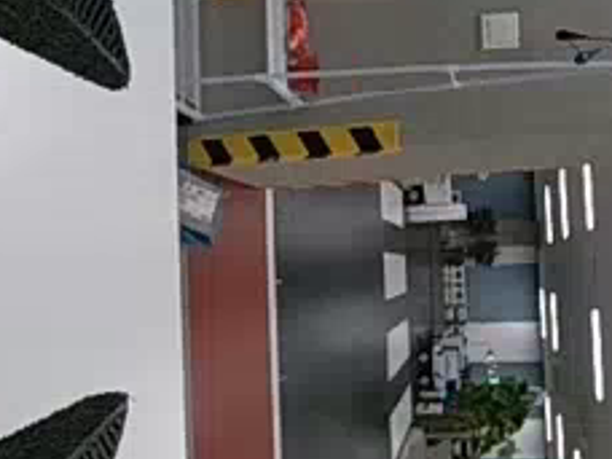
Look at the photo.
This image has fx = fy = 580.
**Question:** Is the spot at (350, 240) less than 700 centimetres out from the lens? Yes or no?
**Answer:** yes

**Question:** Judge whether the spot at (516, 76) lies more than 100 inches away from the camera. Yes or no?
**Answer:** no

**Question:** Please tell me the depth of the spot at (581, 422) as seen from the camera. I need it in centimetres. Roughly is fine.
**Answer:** about 905 centimetres

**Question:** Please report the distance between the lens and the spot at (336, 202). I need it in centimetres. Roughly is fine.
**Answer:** about 465 centimetres

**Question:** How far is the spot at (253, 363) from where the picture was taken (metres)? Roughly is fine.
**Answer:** about 2.84 metres

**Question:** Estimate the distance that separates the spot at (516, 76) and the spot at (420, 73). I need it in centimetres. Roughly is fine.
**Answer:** about 35 centimetres

